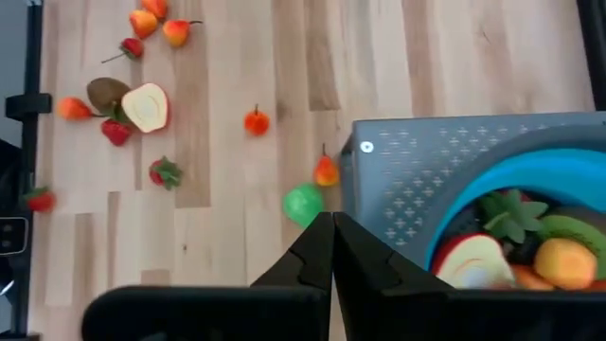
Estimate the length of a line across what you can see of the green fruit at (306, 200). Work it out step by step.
Actual span: about 4.9 cm
Edge pixels: (289, 218), (318, 189)
Span in the image = sqrt((318 - 289)^2 + (218 - 189)^2) = 41 px
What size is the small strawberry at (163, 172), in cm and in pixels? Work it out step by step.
Actual span: about 4.1 cm
Edge pixels: (153, 162), (177, 186)
Span in the image = sqrt((177 - 153)^2 + (186 - 162)^2) = 34 px
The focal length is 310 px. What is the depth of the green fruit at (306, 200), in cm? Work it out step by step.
Depth = focal length * actual span / span in the image = 310 * 4.9 / 41 = 37.0 cm
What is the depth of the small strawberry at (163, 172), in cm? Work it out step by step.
Depth = focal length * actual span / span in the image = 310 * 4.1 / 34 = 37.4 cm
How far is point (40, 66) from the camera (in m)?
0.42
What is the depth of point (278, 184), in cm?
38.7
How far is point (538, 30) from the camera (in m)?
0.40
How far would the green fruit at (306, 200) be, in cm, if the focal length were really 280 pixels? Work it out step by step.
Depth = focal length * actual span / span in the image = 280 * 4.9 / 41 = 33.5 cm
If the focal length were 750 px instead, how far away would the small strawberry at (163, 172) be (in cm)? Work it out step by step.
Depth = focal length * actual span / span in the image = 750 * 4.1 / 34 = 90.4 cm
